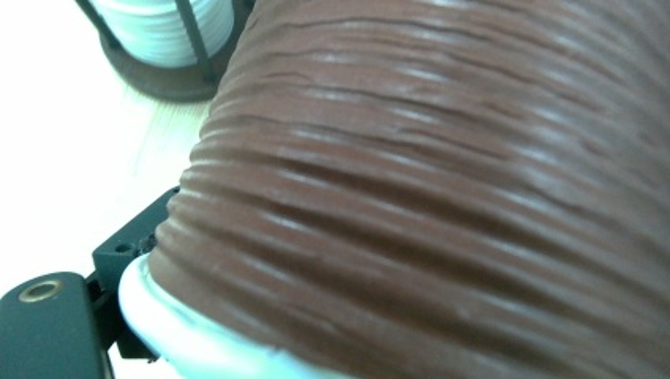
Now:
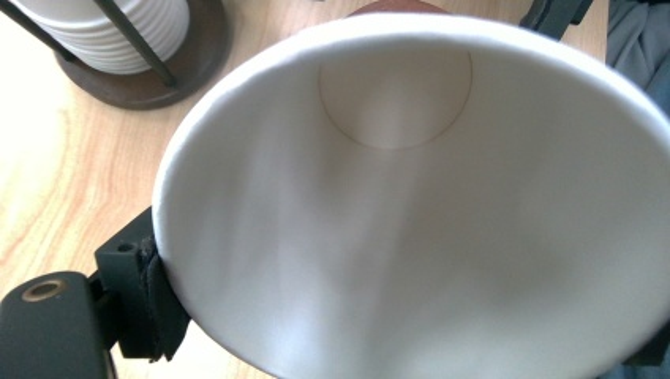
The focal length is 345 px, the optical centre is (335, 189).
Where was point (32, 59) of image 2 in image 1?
[75, 44]
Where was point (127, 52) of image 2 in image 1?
[177, 43]
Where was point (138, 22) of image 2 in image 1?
[196, 14]
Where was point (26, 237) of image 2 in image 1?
[42, 214]
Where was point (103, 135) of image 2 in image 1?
[135, 121]
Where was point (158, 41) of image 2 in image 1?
[205, 38]
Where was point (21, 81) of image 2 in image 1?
[61, 63]
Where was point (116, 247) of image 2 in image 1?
on the gripper
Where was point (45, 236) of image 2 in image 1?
[61, 214]
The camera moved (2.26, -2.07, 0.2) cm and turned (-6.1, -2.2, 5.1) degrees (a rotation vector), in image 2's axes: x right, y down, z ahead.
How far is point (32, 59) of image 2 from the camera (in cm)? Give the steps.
Same point in image 1: (75, 44)
Lens distortion: small
Corrected for the turn = (75, 44) rotated by (6.1, 2.2, -5.1) degrees = (70, 28)
Parallax in x = 70 − 32 = 38 px
Pixels from centre = 70 − 335 = -265 px
Depth = (focal length × move right − pixels from centre × move ahead) / parallax = (345 × 2.26 − (-265) × 0.2) / 38 = (779.7 − (-53)) / 38 = 832.7 / 38 = 21.9 cm
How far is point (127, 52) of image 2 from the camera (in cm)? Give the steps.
Same point in image 1: (177, 43)
Lens distortion: small
Corrected for the turn = (177, 43) rotated by (6.1, 2.2, -5.1) degrees = (171, 16)
Parallax in x = 171 − 127 = 44 px
Pixels from centre = 171 − 335 = -164 px
Depth = (focal length × move right − pixels from centre × move ahead) / parallax = (345 × 2.26 − (-164) × 0.2) / 44 = (779.7 − (-32.8)) / 44 = 812.5 / 44 = 18.5 cm
